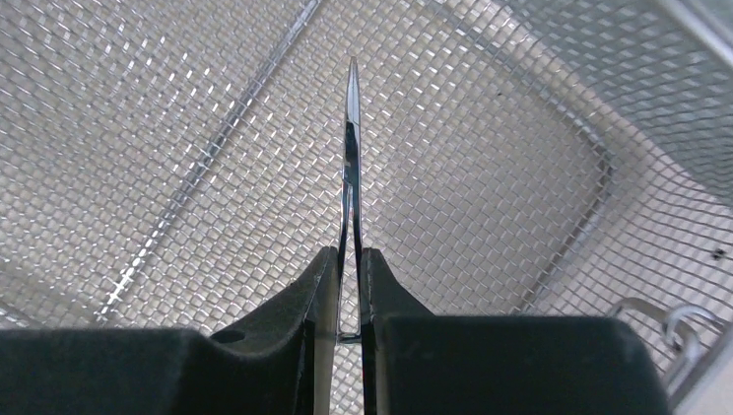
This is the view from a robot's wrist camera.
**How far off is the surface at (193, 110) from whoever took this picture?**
17.5 cm.

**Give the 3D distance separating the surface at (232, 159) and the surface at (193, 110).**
2.5 cm.

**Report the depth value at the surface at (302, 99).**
17.7 cm.

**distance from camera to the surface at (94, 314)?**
18.4 cm.

